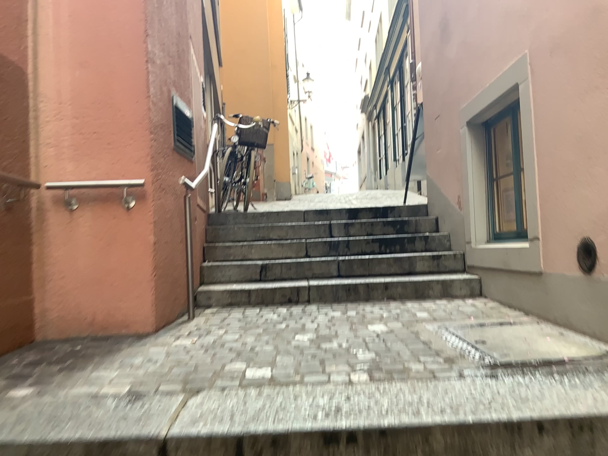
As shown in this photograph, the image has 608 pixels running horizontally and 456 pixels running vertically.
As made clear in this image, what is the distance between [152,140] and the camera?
2896mm

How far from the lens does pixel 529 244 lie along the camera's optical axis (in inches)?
113

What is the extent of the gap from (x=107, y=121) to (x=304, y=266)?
1.96m

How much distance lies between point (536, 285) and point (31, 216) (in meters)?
2.79

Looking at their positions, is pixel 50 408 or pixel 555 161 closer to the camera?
pixel 50 408

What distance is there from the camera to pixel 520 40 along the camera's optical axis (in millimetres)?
2895

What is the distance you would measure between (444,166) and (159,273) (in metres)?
2.65

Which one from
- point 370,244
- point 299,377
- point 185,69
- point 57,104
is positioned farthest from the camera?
point 370,244

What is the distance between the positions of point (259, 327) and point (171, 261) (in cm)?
72

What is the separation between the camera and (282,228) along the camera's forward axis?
474cm

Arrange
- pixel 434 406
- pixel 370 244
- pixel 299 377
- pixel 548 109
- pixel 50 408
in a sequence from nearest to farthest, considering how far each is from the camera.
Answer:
pixel 434 406, pixel 50 408, pixel 299 377, pixel 548 109, pixel 370 244

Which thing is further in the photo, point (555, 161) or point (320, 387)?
point (555, 161)

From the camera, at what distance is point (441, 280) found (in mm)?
3709

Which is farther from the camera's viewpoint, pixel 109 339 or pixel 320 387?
pixel 109 339

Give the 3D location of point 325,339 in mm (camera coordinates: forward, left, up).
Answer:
(2490, -130, -546)

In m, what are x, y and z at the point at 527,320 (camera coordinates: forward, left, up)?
(2.77, -1.24, -0.50)

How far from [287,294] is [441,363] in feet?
5.95

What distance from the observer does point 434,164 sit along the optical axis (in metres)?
4.64

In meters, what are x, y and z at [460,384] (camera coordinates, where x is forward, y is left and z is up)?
(1.74, -0.55, -0.54)

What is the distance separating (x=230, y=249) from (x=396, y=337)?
7.40 feet

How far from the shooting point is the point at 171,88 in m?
3.35

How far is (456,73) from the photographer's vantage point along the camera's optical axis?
403 centimetres

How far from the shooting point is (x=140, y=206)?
111 inches
